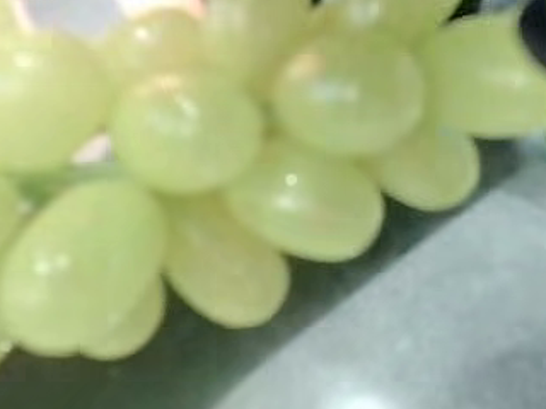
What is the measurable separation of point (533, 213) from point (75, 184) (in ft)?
0.336

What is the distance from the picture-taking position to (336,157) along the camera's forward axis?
100 millimetres

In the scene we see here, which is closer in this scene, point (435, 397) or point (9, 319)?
point (9, 319)

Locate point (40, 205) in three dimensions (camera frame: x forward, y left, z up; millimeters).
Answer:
(102, 41, 0)

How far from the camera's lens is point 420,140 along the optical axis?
105 millimetres

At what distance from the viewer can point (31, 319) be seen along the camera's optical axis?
0.087 m

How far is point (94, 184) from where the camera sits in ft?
0.315

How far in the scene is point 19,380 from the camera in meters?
0.152

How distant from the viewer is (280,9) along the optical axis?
10.2 centimetres

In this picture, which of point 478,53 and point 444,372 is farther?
point 444,372

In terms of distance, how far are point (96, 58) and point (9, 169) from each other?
0.024 metres

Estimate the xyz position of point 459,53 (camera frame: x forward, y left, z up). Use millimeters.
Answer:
(94, -34, 28)

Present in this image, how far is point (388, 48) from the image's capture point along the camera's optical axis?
90 mm

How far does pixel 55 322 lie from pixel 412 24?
80 mm

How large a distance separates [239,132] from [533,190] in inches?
3.16

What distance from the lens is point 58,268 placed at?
8.7 cm

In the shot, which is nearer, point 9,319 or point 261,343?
point 9,319

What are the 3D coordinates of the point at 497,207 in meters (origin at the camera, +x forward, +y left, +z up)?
(0.132, -0.057, -0.001)

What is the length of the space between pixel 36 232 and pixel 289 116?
0.148ft

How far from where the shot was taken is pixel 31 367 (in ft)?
0.503

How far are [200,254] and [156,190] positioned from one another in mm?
16
